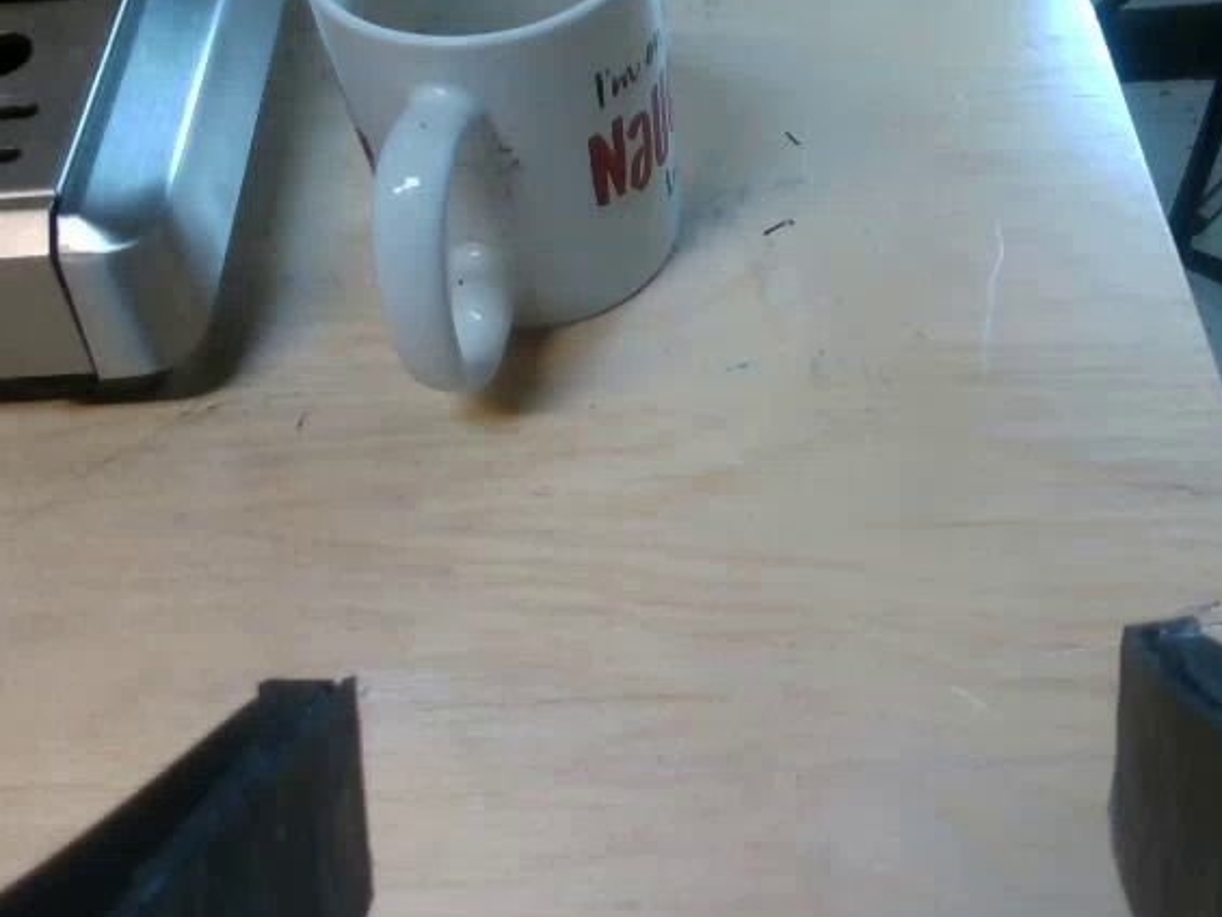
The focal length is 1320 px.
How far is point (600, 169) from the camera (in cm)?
32.4
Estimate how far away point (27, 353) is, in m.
0.34
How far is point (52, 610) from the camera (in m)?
0.32
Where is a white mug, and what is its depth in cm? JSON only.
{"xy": [520, 111], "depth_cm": 29.9}
